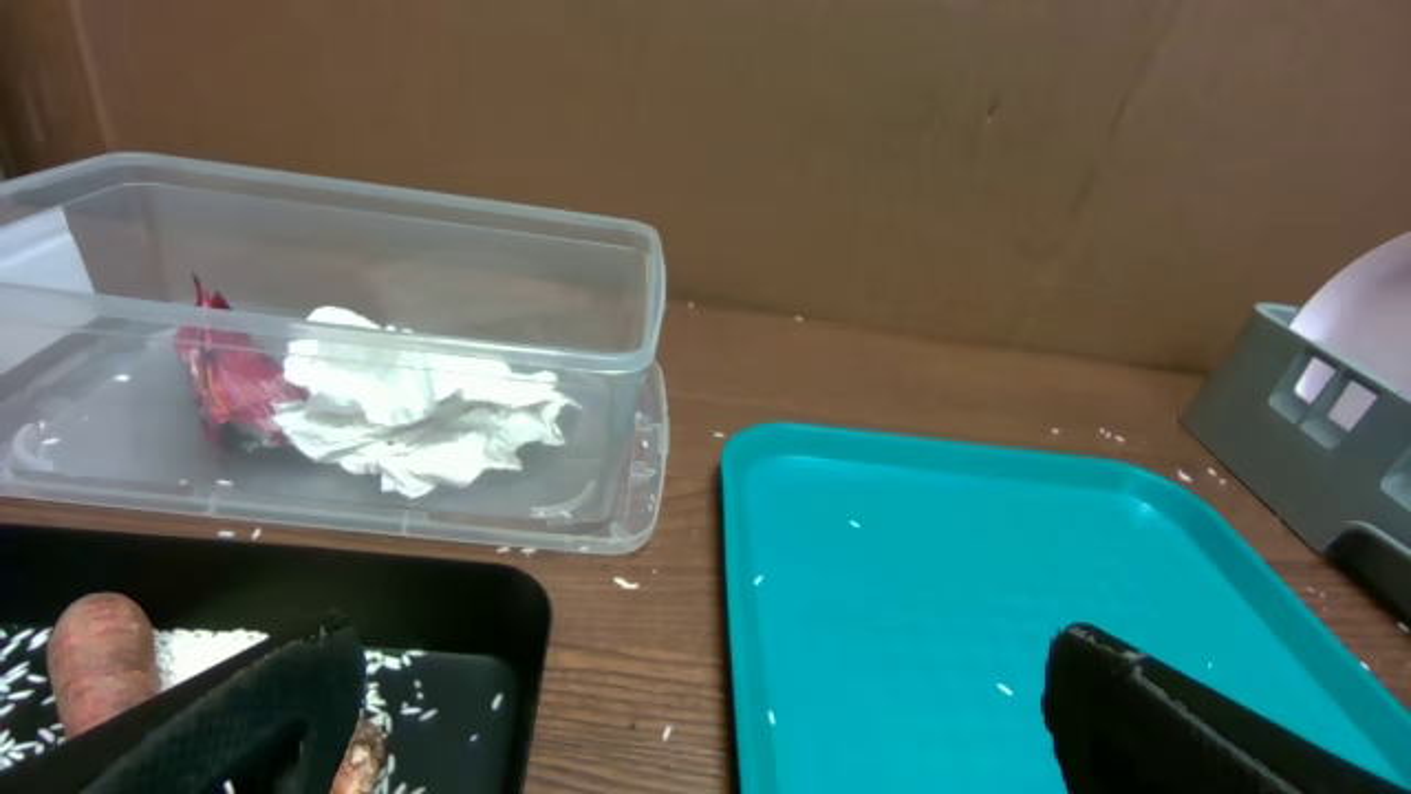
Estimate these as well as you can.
Query: Could you tell me how long the white tissue at 424,420 is in the real world (centimetres)? Tell me briefly.
Result: Roughly 13 cm.
Query: What's the z-distance of the white tissue at 424,420 from the camera (centimetres)? Tell me briefly.
Result: I'd say 32 cm.
Query: From the camera, how far is the black rectangular plastic tray at 464,609 (centimetres)? Tell me briefly.
Result: About 27 cm.
